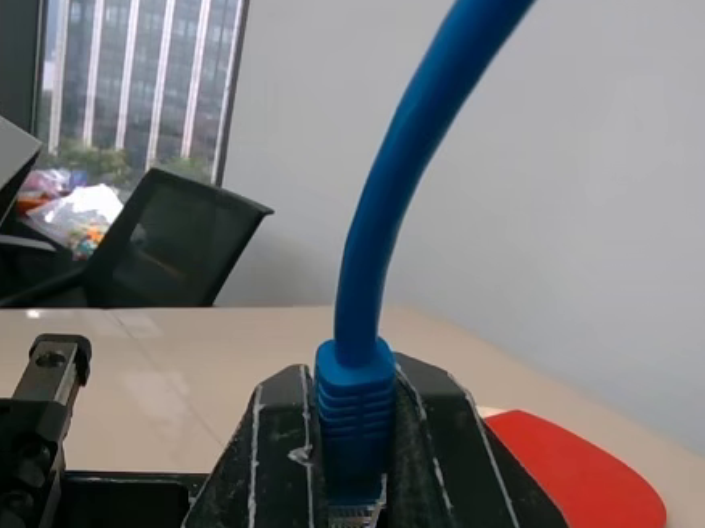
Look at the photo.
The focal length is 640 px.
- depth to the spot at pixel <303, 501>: 62mm
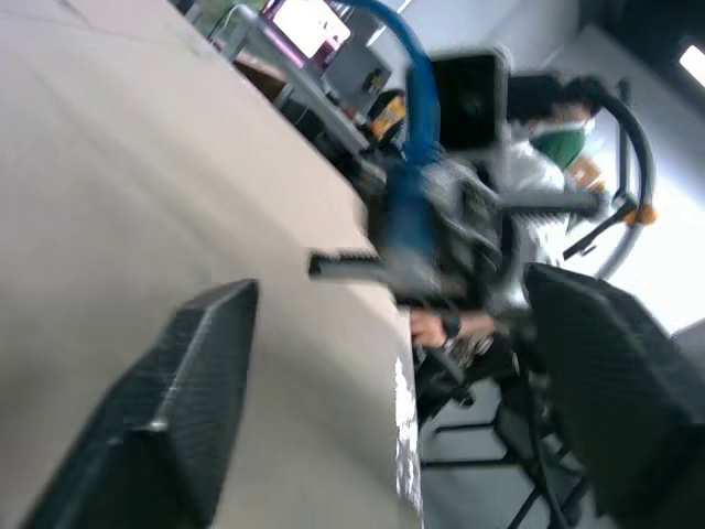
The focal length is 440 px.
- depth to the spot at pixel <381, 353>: 354mm
